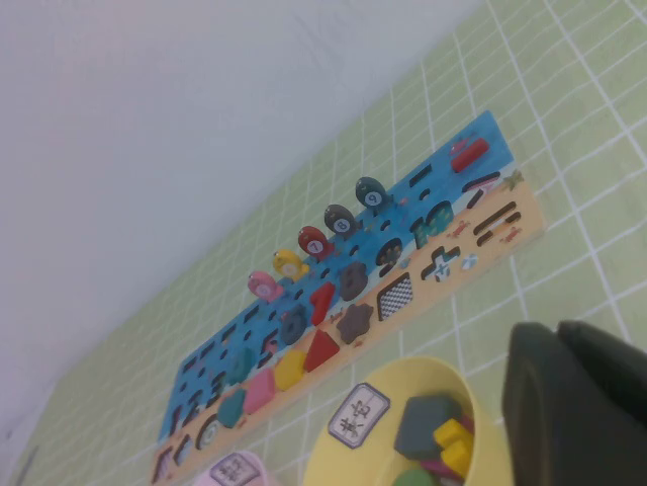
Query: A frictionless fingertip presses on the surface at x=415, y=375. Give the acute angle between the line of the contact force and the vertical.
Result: Around 73°.
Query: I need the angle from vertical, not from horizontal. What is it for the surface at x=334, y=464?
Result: Around 14°.
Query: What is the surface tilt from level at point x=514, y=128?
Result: Around 0°.
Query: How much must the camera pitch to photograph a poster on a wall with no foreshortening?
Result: Around 23°.
